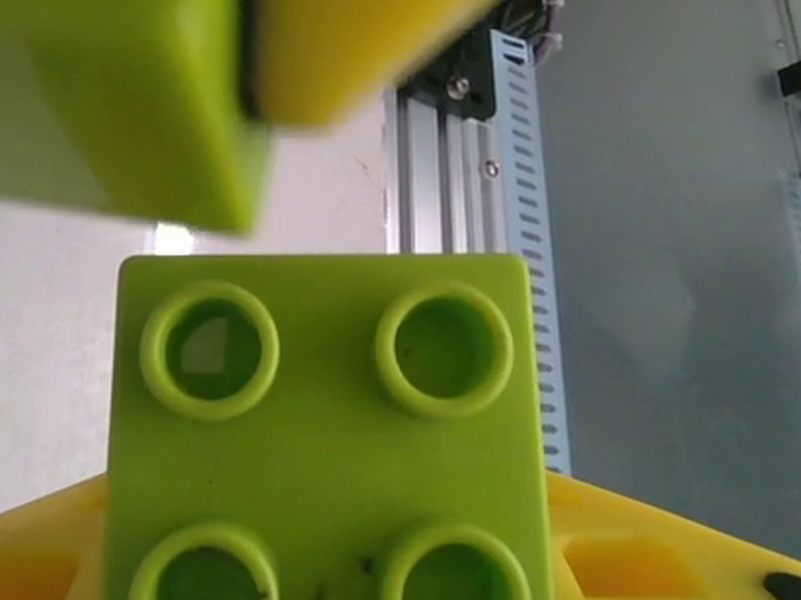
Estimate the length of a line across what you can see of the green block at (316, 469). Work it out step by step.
Real size ≈ 3.1 cm
Edge pixels: (110, 469), (542, 469)
Size in pixels = 542 − 110 = 432 px
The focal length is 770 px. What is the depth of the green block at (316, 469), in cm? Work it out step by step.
Distance = focal length × real size / size in pixels = 770 × 3.1 / 432 = 5.5 cm
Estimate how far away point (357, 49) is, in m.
0.032
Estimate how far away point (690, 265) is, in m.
0.558
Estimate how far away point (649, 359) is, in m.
0.496
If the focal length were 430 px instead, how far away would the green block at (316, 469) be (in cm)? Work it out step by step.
Distance = focal length × real size / size in pixels = 430 × 3.1 / 432 = 3.1 cm
